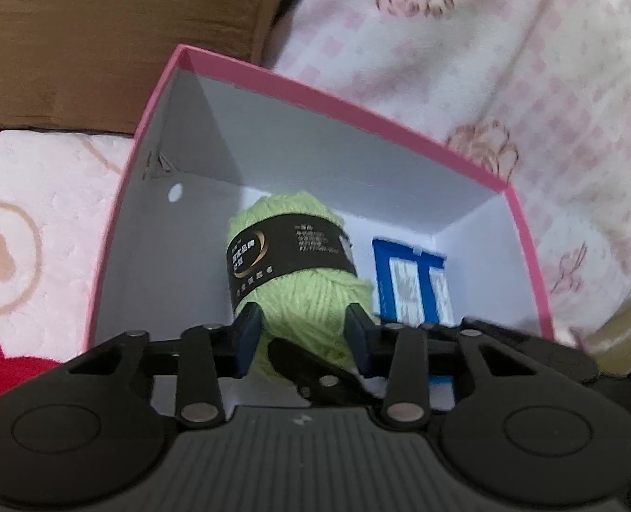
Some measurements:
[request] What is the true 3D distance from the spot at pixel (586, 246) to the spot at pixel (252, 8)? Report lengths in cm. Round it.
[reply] ~43 centimeters
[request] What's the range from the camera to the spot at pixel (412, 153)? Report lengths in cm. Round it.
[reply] ~24 centimeters
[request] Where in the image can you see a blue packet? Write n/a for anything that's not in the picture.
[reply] (414, 284)
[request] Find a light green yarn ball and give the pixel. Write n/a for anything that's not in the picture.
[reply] (296, 278)
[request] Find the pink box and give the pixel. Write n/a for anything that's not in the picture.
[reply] (341, 106)
